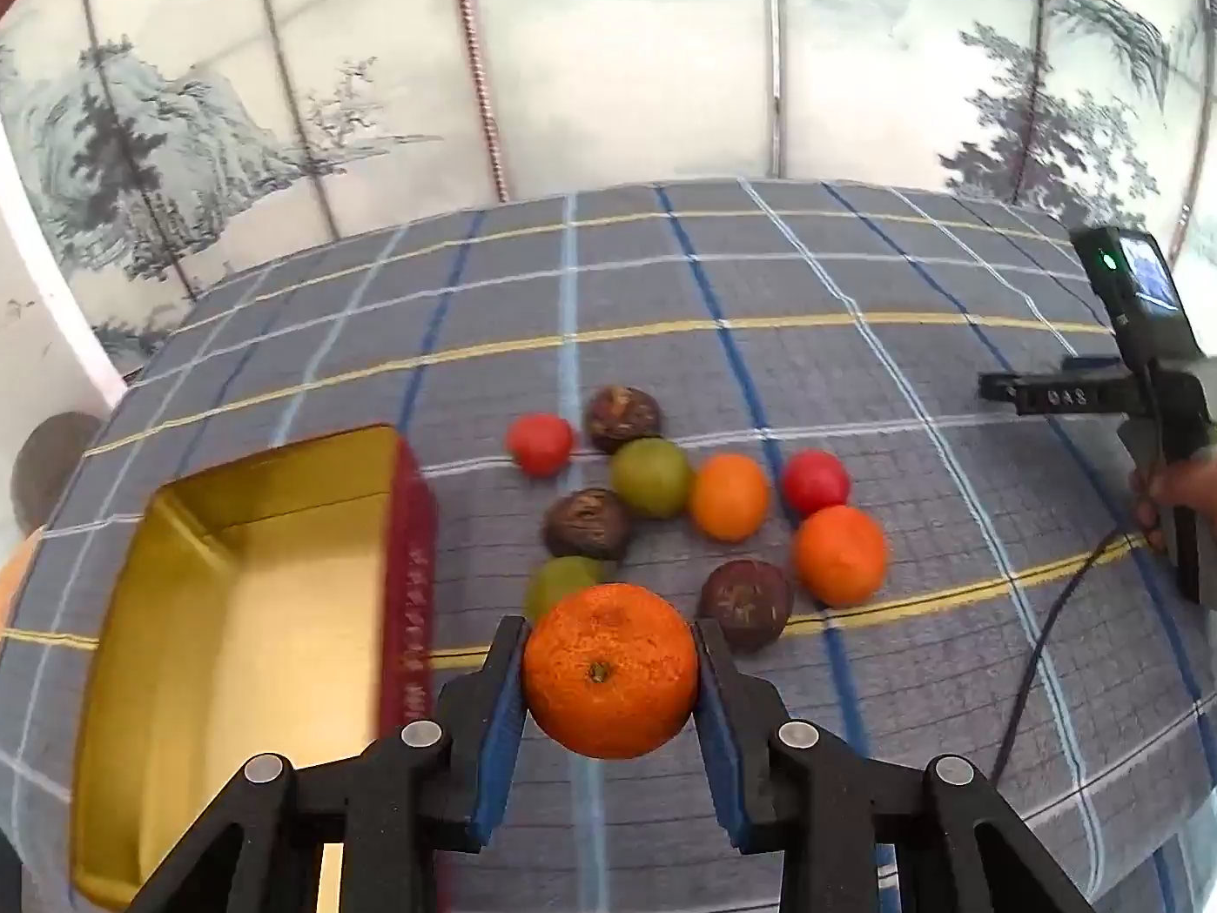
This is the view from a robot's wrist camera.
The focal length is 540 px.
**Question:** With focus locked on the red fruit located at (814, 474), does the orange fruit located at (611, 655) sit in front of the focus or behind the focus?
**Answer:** in front of the focus

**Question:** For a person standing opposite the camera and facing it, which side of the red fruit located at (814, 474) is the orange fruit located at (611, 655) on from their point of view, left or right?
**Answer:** right

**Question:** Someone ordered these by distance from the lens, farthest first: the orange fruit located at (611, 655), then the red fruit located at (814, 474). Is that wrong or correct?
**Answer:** wrong

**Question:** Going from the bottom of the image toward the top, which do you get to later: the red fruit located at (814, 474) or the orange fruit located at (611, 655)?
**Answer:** the red fruit

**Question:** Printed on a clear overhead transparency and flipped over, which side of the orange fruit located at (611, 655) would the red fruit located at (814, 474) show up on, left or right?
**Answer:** left

